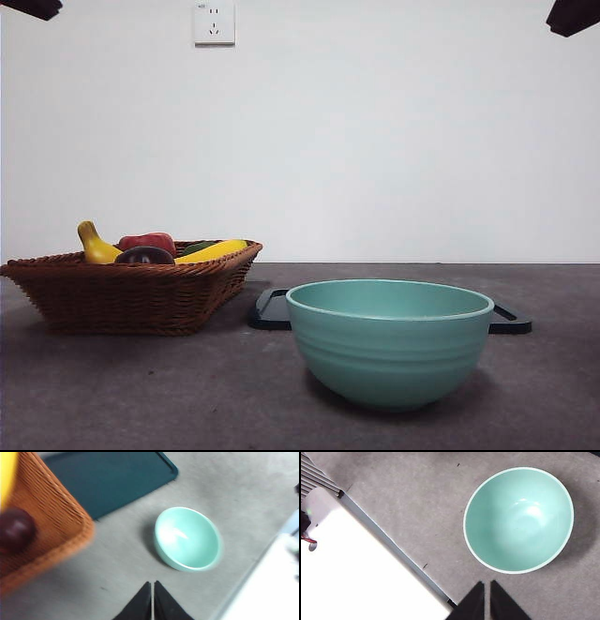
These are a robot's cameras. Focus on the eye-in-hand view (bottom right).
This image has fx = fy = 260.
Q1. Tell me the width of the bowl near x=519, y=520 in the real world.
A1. Best guess: 119 millimetres.

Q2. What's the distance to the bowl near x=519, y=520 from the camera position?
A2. 330 millimetres, roughly.

